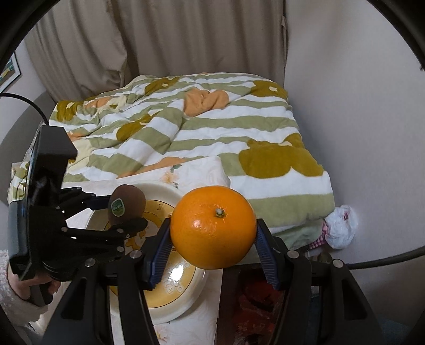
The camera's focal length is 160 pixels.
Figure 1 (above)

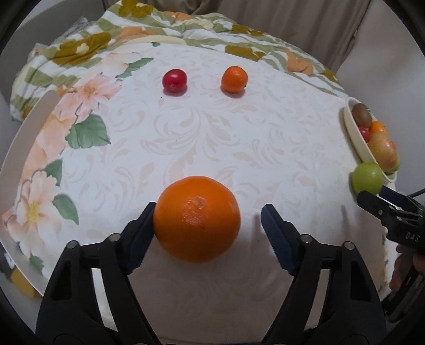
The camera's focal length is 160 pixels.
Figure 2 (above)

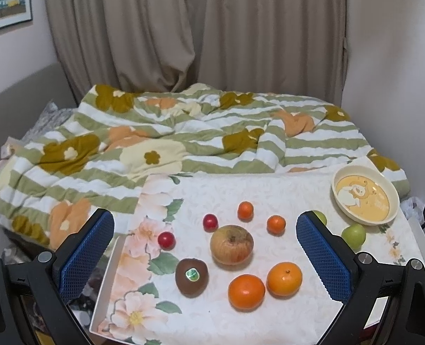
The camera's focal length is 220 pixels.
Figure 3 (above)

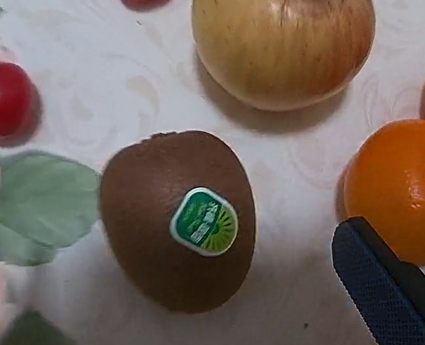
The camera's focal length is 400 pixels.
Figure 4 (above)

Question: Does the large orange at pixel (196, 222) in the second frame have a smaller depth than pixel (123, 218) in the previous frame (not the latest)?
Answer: Yes

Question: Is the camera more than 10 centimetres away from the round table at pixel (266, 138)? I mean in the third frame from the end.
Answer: Yes

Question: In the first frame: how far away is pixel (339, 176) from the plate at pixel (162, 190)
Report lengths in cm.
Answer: 65.3

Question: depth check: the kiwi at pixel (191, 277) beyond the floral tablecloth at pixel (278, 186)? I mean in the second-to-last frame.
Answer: No

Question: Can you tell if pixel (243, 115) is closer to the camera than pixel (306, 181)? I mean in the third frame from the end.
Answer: No

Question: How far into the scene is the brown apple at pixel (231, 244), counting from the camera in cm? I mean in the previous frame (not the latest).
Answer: 32.8

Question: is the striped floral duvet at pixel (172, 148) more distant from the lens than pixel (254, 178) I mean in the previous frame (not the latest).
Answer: Yes

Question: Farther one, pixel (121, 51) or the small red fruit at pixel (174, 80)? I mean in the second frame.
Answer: pixel (121, 51)

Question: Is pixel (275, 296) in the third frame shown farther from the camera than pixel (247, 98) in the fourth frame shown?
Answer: Yes

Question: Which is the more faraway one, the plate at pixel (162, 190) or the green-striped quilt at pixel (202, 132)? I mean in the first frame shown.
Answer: green-striped quilt

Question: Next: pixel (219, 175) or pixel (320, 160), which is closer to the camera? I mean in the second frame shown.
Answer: pixel (219, 175)

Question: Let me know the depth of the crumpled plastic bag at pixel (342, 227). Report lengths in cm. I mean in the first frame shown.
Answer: 42.0

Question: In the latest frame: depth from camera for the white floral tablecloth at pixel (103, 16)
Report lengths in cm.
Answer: 18.0

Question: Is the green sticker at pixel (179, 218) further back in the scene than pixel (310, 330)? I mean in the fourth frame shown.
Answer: No

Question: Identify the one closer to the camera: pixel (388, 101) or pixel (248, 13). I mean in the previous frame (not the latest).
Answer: pixel (388, 101)

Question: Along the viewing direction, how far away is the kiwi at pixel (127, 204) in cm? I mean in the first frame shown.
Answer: 17.7

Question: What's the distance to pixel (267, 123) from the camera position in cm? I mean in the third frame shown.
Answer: 102.7

